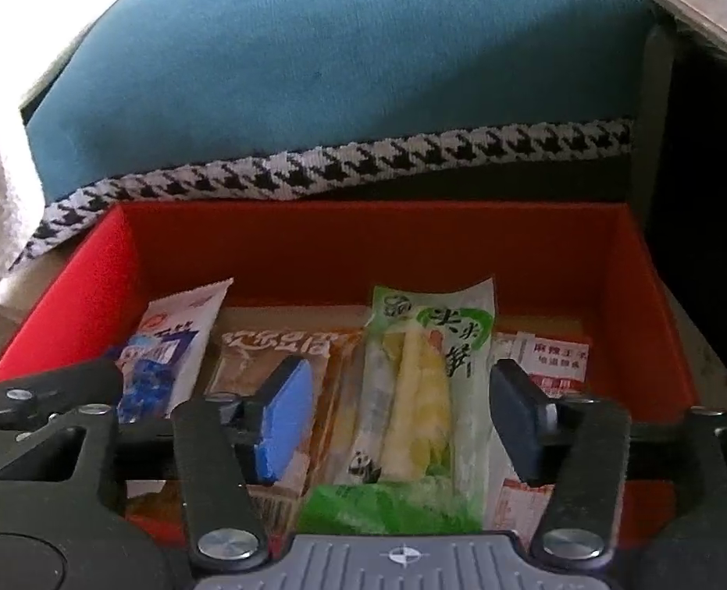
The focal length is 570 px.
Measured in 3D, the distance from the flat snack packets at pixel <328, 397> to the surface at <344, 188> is 10.8 cm.
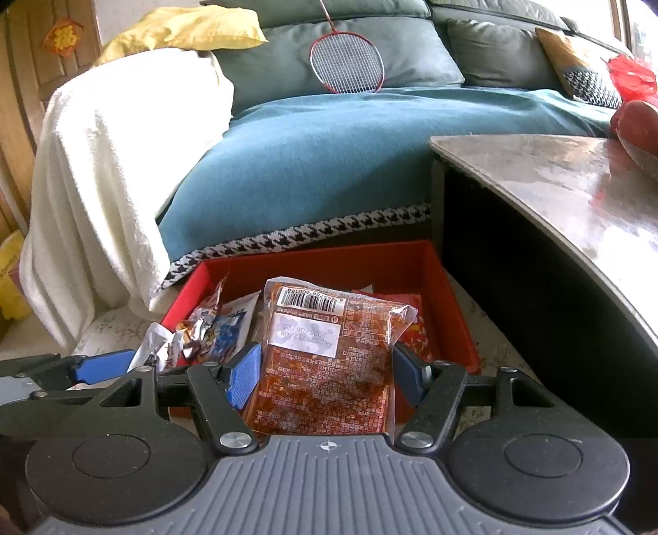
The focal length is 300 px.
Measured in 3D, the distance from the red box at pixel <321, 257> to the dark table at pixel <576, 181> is 29.7 cm.
